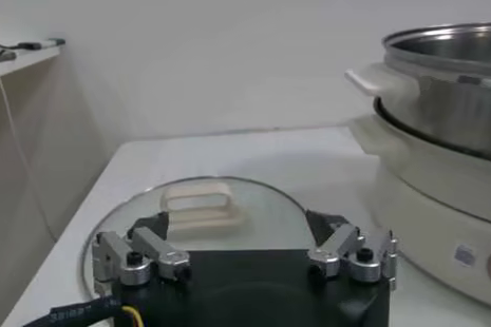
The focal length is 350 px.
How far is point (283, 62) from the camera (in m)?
0.69
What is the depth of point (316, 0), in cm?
64.9
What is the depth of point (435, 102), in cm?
28.9
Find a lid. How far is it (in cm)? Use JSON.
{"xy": [230, 213], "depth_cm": 42.2}
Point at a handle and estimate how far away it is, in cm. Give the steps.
Position in the image: (378, 80)
Endpoints: (347, 78), (417, 82)
Span in pixels = sqrt((417 - 347)^2 + (82 - 78)^2) = 70 px
Real span: about 6.8 cm
Distance from the camera = focal length * real span / span in pixels = 350 * 6.8 / 70 = 34.0 cm
